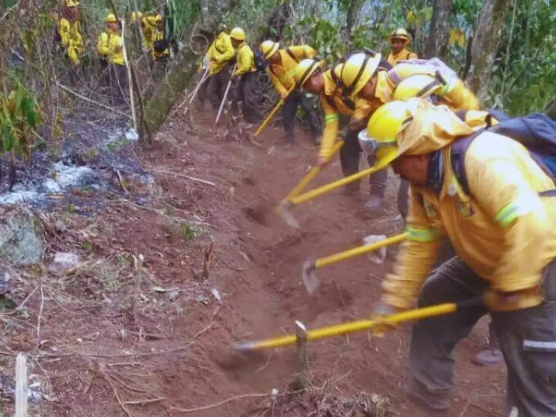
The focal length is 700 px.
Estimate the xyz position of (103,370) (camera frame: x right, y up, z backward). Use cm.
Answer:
(-96, -90, -382)

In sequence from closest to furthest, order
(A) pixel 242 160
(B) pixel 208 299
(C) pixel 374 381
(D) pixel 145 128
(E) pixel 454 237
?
(E) pixel 454 237
(C) pixel 374 381
(B) pixel 208 299
(D) pixel 145 128
(A) pixel 242 160

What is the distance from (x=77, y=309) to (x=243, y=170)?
5.06 meters

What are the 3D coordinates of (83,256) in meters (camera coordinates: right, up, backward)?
(-1.46, -0.36, -5.19)

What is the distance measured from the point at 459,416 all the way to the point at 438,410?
112 mm

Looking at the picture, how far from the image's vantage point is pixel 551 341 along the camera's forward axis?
3.28m

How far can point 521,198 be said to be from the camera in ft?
9.78

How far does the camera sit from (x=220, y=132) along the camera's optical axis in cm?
1148

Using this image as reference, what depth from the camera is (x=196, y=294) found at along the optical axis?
512 centimetres

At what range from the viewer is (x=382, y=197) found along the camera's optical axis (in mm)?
7671

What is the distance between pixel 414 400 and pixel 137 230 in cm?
283

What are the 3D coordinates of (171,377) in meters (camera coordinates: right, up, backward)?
(-0.62, -0.98, -4.04)

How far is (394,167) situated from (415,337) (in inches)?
43.2

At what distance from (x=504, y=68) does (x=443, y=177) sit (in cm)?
785

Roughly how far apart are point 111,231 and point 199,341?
1.63 metres

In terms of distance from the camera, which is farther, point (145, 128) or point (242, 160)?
point (242, 160)

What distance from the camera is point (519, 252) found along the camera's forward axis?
303 centimetres

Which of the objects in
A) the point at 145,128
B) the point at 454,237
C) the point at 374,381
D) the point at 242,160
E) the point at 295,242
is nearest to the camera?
the point at 454,237

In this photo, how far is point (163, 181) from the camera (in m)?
7.32

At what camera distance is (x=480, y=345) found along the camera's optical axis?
4949 millimetres

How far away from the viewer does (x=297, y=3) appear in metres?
14.3

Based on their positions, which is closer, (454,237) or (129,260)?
(454,237)

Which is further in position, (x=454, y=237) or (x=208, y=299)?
(x=208, y=299)
